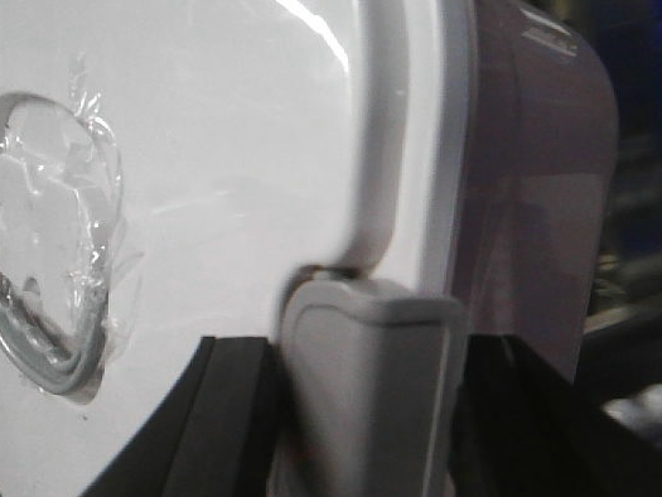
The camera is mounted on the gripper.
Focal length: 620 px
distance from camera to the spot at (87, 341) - 7.4 inches
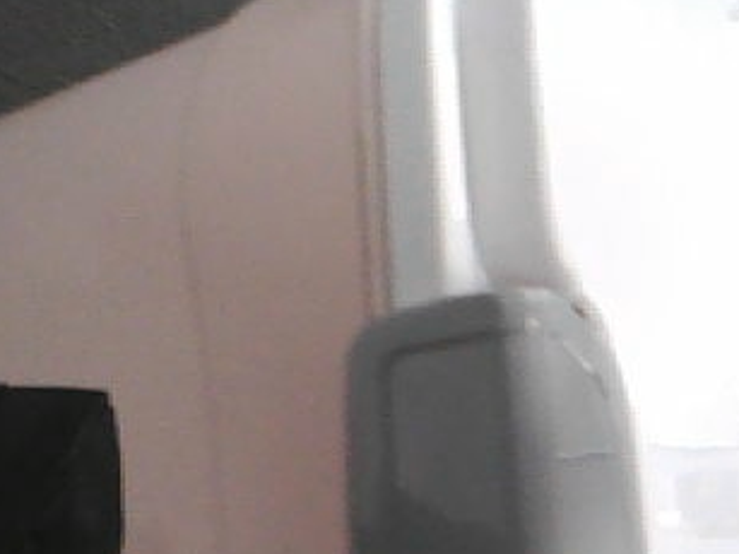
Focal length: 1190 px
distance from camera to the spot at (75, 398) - 4.7 inches
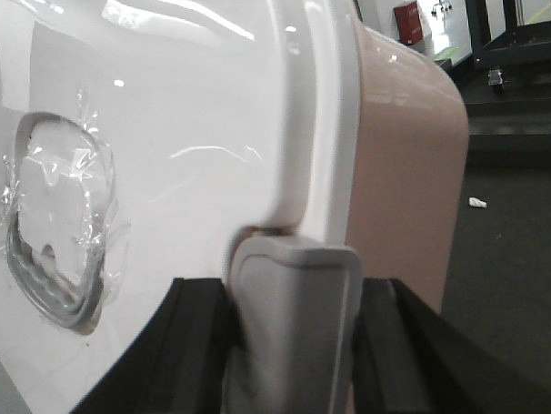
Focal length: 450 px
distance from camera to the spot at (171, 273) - 6.7 inches
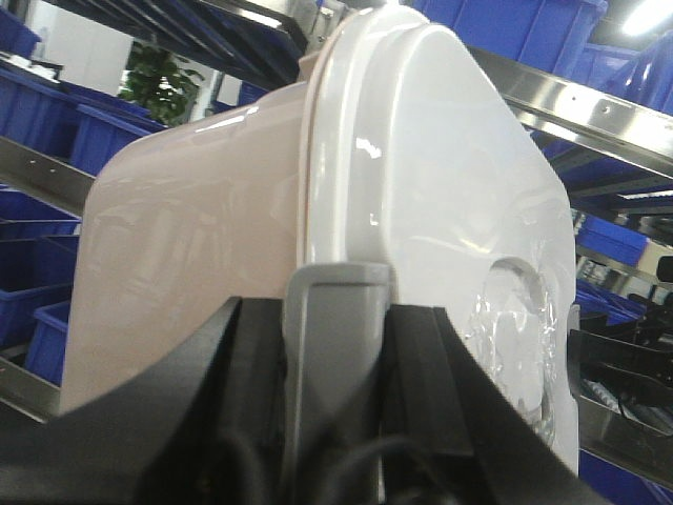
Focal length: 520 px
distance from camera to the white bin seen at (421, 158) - 5.9 inches
